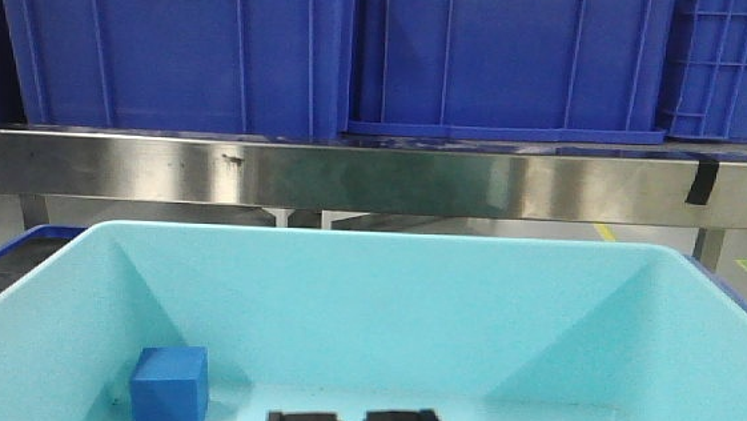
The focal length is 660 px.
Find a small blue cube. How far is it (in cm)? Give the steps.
Pixel: (169, 391)
Edge pixels: (131, 391), (208, 389)
Span in the image = √((208 - 131)² + (391 - 389)²) = 77 px
Physical span ≈ 4.0 cm
Distance from the camera = focal length × physical span / span in the image = 660 × 4.0 / 77 = 34.3 cm
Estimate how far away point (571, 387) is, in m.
0.388
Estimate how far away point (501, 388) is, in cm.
39.1
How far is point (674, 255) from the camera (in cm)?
34.7
